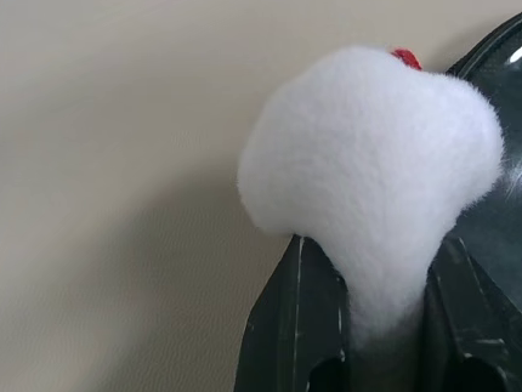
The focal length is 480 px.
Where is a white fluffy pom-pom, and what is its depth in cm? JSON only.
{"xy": [366, 169], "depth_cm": 6.9}
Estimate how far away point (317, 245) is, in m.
0.074
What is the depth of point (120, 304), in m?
0.105
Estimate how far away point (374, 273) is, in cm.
6.8
